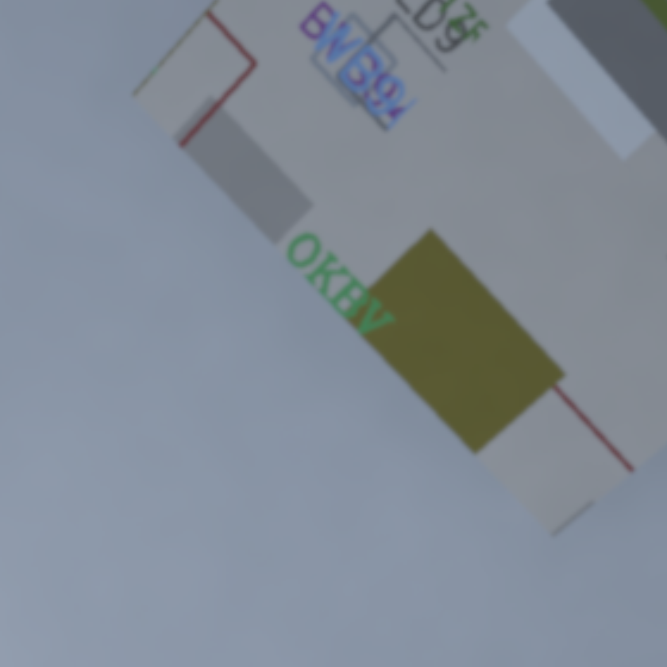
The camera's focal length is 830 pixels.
Operator: How far does the surface at <315, 346> lie from the point of view of this shot? (Unit: centimetres)
Robot: 23.7
Operator: What depth does the camera see the book @ <599, 89> at? (Unit: centimetres)
Robot: 21.2
Operator: Checking: how far is the surface at <582, 379> from my camera right now? (Unit: centimetres)
Robot: 21.9
